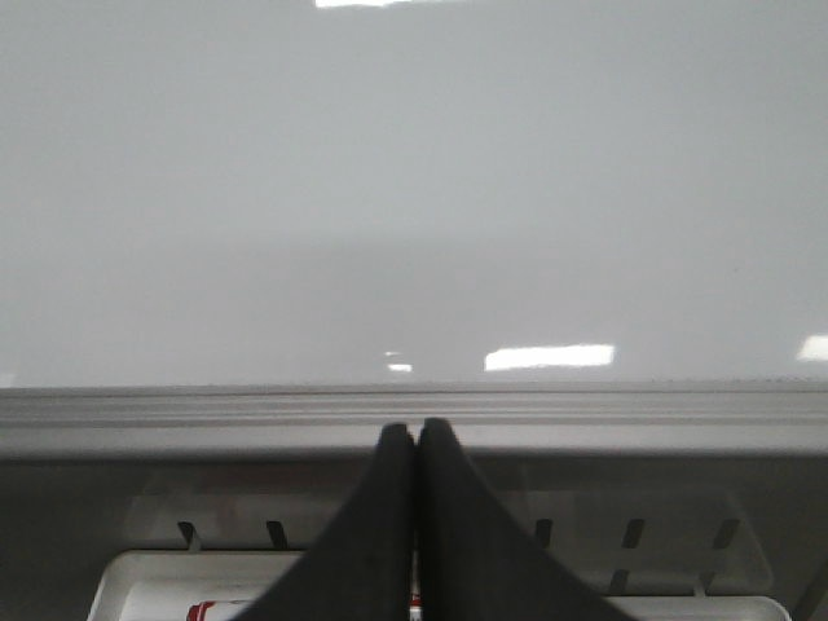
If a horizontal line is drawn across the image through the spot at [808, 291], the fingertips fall below it.
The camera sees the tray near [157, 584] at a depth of 11 inches.
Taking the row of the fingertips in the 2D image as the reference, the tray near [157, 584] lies below it.
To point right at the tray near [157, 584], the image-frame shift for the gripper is down.
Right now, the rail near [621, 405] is 3 inches from the gripper tips.
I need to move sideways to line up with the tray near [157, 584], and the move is 5 inches left.
